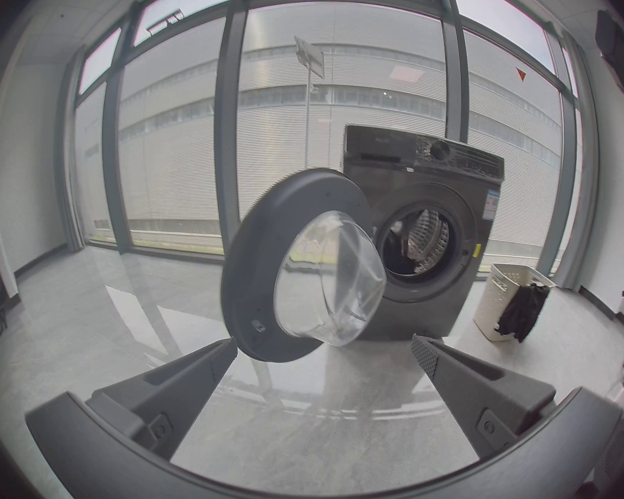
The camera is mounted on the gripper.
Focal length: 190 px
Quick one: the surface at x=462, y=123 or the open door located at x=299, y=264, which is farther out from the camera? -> surface at x=462, y=123
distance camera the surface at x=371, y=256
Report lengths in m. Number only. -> 0.43
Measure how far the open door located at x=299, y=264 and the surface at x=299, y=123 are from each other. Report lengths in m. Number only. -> 1.07
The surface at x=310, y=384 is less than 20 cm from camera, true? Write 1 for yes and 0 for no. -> 0
